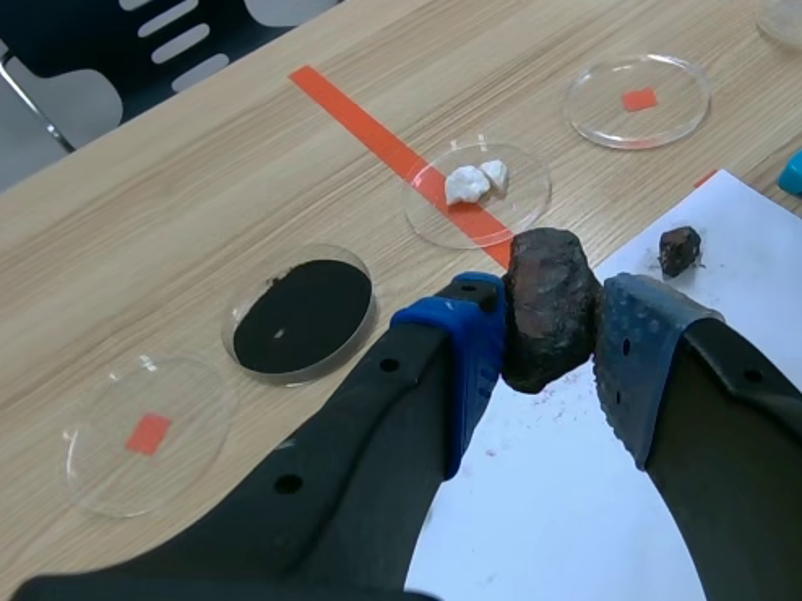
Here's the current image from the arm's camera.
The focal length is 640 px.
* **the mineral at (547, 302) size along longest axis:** 0.03 metres
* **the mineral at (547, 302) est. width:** 0.02 metres
